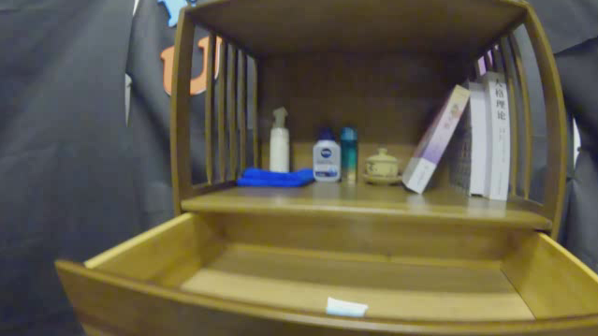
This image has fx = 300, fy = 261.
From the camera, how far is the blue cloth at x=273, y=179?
0.608 metres
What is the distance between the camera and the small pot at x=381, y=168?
0.618 metres
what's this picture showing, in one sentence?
A wooden shelf holding bottles, a blue cloth, a lidded pot and books, above an open drawer.
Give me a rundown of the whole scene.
A wooden shelf unit with slatted sides stands in front of dark fabric, with its drawer pulled open. On the shelf are a few bottles, a folded blue cloth, a small lidded pot and some books at the right. The drawer is mostly empty apart from a small pale item near its front.
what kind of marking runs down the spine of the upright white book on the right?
Dark Chinese characters
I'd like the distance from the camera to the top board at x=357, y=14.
0.483 metres
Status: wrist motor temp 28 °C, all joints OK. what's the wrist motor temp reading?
28 °C
